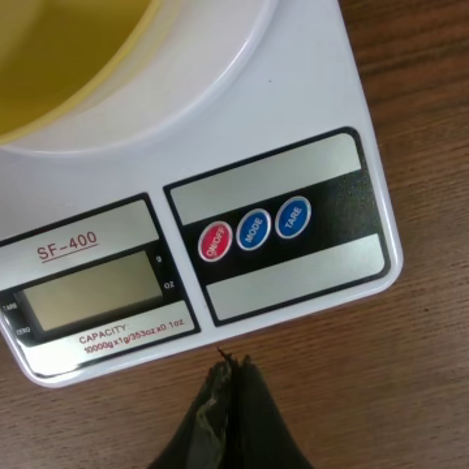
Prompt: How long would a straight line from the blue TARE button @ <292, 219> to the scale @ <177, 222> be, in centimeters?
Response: approx 4.0 centimeters

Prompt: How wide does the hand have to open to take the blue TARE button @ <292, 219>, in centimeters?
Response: Looks like 1.5 centimeters.

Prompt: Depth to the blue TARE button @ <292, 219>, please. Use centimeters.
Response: Depth: 14.9 centimeters.

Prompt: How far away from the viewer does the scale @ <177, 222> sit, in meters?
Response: The depth is 0.149 meters.

